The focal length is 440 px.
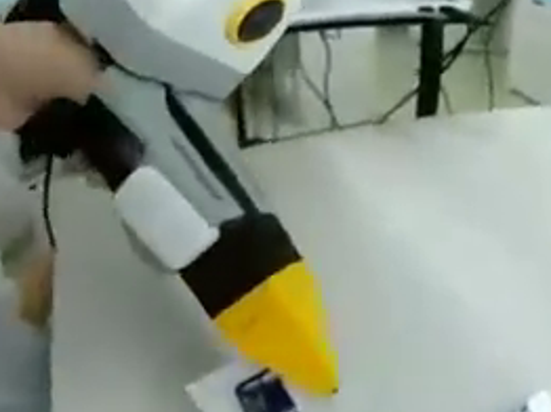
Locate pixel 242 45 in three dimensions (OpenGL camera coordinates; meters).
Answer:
(-0.011, 0.062, -0.164)

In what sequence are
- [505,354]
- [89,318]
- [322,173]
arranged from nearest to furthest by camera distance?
[505,354], [89,318], [322,173]

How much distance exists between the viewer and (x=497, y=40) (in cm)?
319.2

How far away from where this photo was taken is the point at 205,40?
148 millimetres

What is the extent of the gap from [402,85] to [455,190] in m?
2.530

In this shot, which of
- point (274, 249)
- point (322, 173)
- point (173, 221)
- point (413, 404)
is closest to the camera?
point (173, 221)

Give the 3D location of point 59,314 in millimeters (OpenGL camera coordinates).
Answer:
(-137, -66, -253)

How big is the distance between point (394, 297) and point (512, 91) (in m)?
2.981

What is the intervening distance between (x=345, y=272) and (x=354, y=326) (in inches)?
1.74

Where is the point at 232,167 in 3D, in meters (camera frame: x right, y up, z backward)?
(-0.017, 0.016, -0.178)

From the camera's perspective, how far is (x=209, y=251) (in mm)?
134

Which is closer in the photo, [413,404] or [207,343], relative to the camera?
[413,404]

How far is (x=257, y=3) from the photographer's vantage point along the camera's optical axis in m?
0.147

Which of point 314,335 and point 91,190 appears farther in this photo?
point 91,190

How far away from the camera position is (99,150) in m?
0.135

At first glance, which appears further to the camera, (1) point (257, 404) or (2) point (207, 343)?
(2) point (207, 343)

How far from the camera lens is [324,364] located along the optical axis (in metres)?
0.137

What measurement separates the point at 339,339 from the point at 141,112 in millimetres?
160

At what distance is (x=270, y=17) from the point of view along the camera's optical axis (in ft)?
0.515

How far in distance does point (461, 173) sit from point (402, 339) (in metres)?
0.203

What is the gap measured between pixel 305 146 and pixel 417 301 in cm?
21.0

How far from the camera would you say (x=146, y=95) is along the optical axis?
14.3 centimetres

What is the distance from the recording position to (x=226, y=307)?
0.136m
